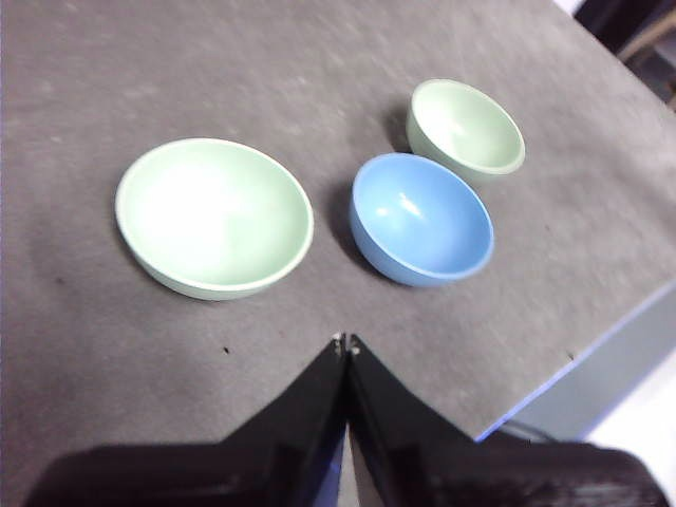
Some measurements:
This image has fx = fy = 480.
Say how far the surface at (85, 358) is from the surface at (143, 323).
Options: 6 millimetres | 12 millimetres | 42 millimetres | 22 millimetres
42 millimetres

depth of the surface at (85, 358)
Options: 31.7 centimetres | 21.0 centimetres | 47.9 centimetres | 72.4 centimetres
31.7 centimetres

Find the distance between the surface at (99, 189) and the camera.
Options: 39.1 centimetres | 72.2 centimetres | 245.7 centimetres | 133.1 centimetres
39.1 centimetres

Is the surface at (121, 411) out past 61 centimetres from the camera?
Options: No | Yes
No

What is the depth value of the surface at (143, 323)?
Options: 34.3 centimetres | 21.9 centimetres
34.3 centimetres

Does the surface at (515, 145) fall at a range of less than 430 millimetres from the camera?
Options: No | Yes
No

